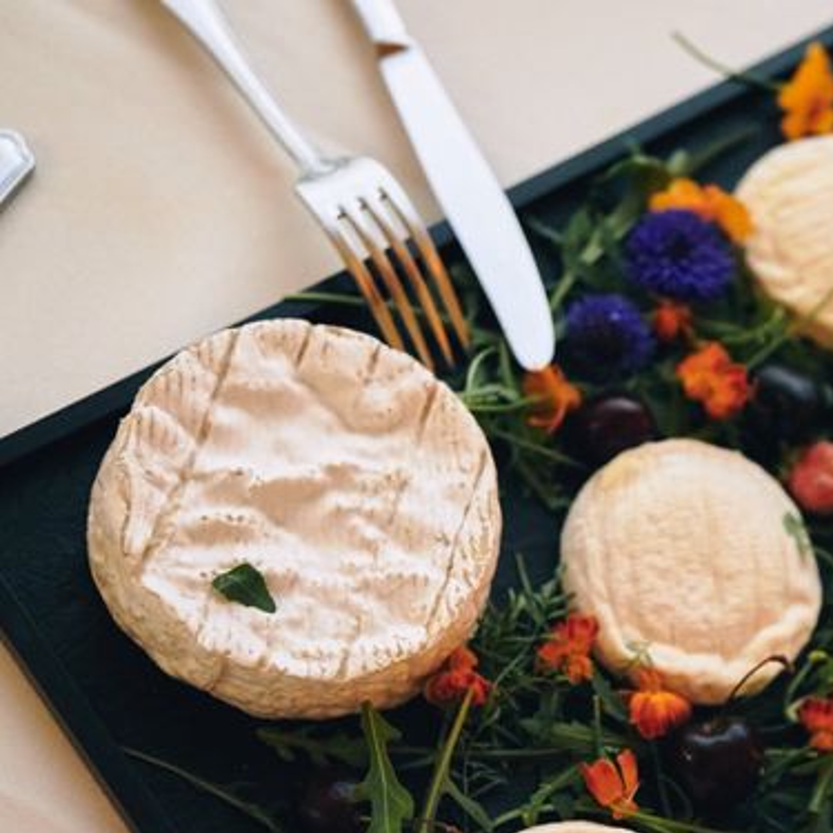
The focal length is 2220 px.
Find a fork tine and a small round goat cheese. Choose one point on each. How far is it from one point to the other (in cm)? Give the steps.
Fork tine: at (412, 272), depth ≈ 59.9 cm
Small round goat cheese: at (298, 516), depth ≈ 55.0 cm
Gap in the image plane ≈ 7.0 cm
Depth gap = 59.9 − 55.0 = 4.9 cm
Straight-line distance = √(gap in the image plane² + depth gap²) = √(7.0² + 4.9²) = 8.5 cm
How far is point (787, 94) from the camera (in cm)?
66.7
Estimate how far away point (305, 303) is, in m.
0.609
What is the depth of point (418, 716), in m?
0.581
